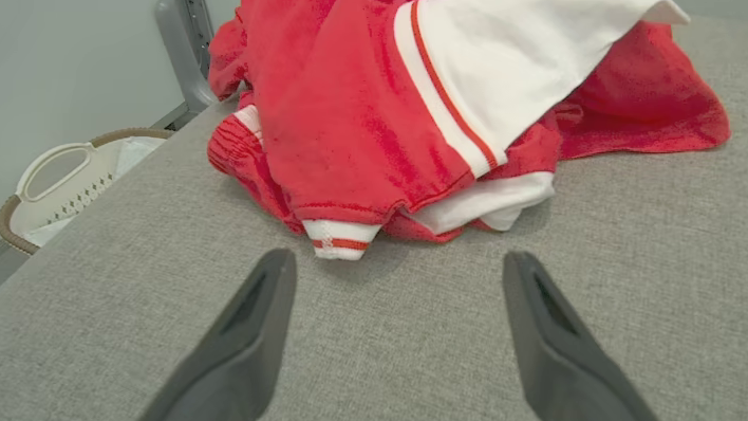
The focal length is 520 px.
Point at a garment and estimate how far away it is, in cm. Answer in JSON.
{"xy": [385, 78], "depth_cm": 23.2}
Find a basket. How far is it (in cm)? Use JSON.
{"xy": [66, 177], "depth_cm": 67.4}
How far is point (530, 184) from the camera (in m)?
0.210
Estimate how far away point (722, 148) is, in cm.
25.1
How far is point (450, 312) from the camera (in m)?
0.199
